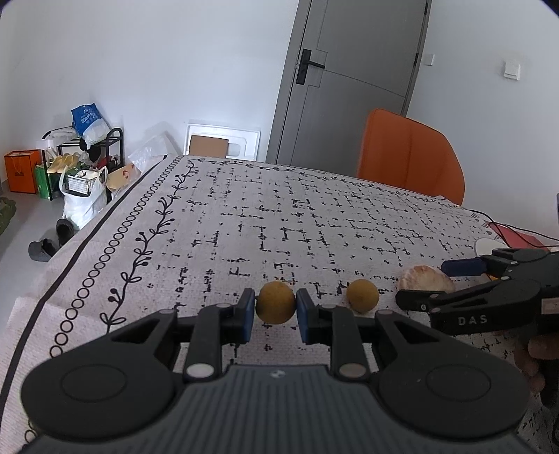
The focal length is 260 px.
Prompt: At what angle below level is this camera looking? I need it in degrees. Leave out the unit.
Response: 32

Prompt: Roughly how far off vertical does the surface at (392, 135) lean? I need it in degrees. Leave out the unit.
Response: 30

